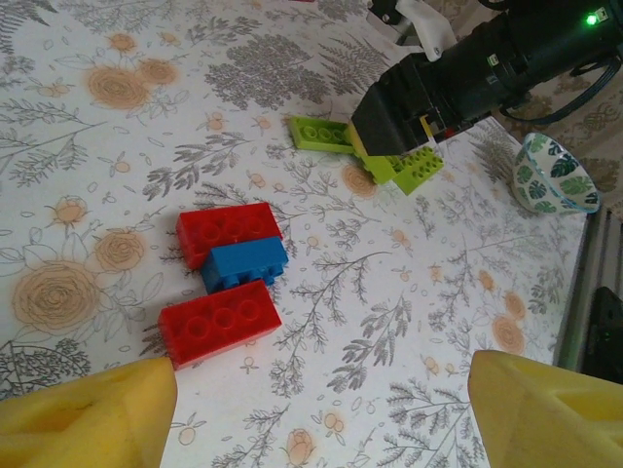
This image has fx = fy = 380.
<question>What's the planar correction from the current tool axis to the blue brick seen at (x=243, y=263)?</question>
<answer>left by 0.046 m, then down by 0.045 m</answer>
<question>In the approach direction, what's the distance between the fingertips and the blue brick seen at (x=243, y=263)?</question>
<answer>0.131 m</answer>
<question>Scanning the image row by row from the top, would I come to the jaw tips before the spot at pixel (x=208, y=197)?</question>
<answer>no</answer>
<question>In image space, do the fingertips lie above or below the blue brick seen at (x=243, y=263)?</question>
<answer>below</answer>
